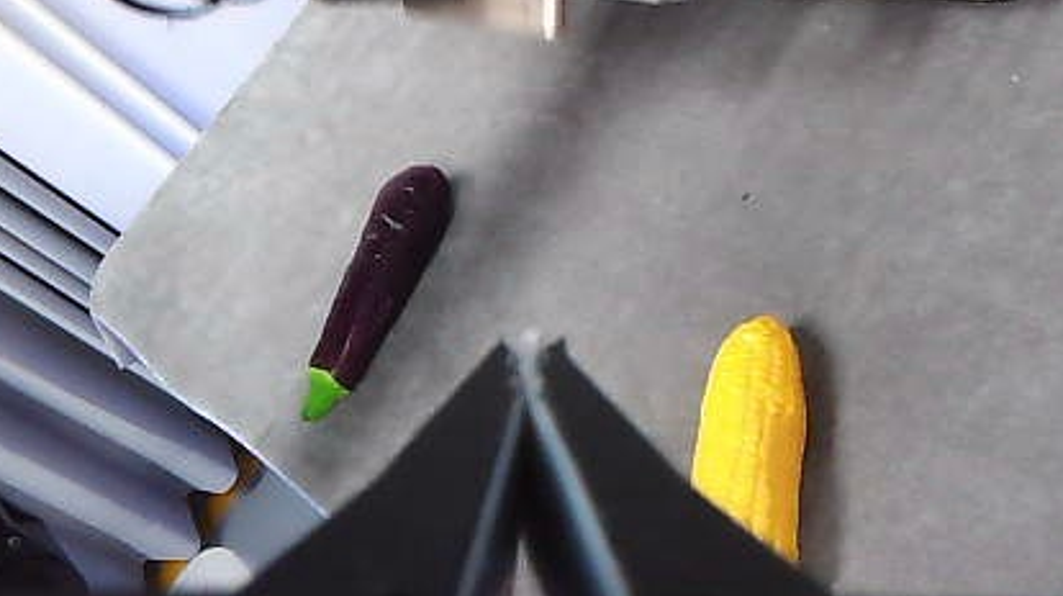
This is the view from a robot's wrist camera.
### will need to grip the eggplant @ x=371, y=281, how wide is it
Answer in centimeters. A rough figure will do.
4 centimeters, roughly.

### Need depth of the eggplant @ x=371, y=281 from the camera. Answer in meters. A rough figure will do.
About 0.68 meters.

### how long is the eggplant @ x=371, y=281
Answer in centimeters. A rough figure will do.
It's 17 centimeters long.

